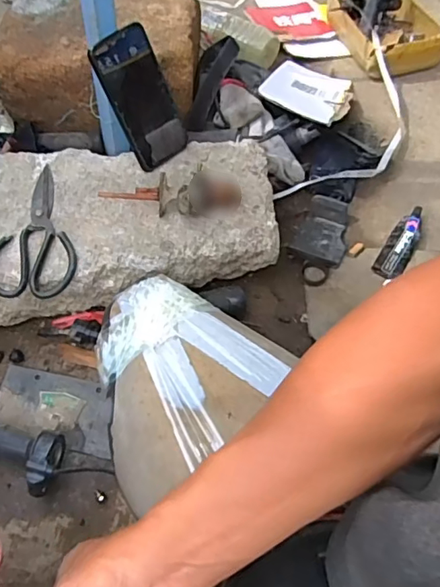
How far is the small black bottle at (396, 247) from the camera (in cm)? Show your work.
Edge pixels: (421, 207), (381, 277)
Real span across the view ~ 11.1 cm
Apparent span = sqrt((421 - 381)**2 + (277 - 207)**2) = 81 px
Focal length ~ 520 px
Depth = focal length * real span / apparent span = 520 * 11.1 / 81 = 71.3 cm
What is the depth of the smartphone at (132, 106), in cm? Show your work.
Edge pixels: (111, 33), (167, 159)
Real span across the view ~ 17.6 cm
Apparent span = sqrt((167 - 111)**2 + (159 - 33)**2) = 138 px
Depth = focal length * real span / apparent span = 520 * 17.6 / 138 = 66.3 cm
